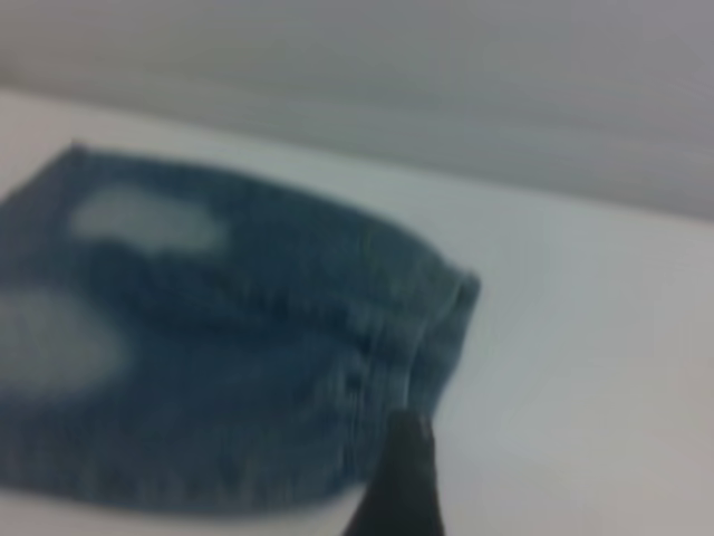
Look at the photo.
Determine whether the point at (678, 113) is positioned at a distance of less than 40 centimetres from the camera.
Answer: No.
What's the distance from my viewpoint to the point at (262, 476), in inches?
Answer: 19.3 inches.
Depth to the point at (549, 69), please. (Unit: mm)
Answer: 754 millimetres.
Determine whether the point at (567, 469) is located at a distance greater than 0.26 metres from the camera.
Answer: Yes.
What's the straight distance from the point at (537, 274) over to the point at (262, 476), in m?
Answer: 0.332 metres.
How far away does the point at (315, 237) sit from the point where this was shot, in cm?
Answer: 68.2 centimetres.
